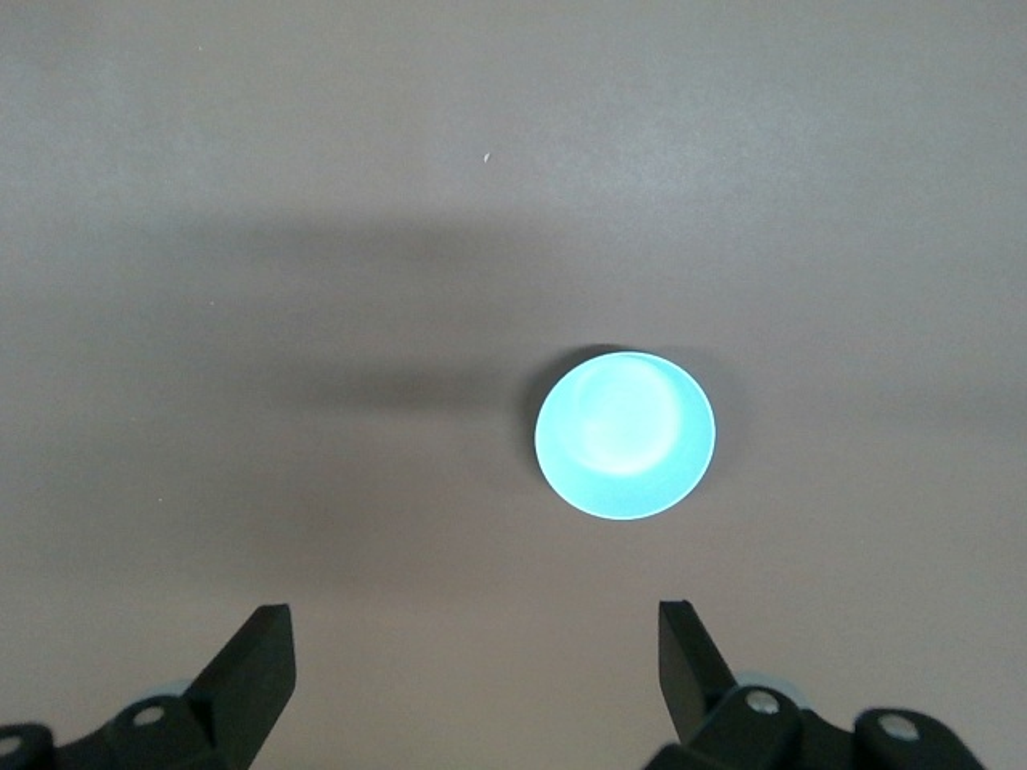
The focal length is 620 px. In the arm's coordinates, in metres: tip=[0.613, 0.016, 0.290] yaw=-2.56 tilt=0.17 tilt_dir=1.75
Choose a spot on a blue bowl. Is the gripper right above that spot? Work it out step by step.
Blue bowl: pixel (626, 432)
Spot straight below the gripper: (526, 358)
Error right in the image ≈ 0.075 m
Error up in the image ≈ -0.054 m
Image right, in the arm's axes = (cos(yaw), sin(yaw)) = (cos(-2.56), sin(-2.56)) = (-0.836, -0.549)
Image up, in the arm's axes = (-sin(yaw), cos(yaw)) = (0.549, -0.836)
Move = error right * image right + error up * image up = 0.075 * (-0.836, -0.549) + (-0.054) * (0.549, -0.836) = (-0.092, 0.004) m
Target = tip + move = (0.613, 0.016) + (-0.092, 0.004) = (0.521, 0.020) m
Distance to move = sqrt((-0.092)^2 + 0.004^2) = 0.092 m
Lined up (within 0.02 m)? 0.092 >= 0.02, so no
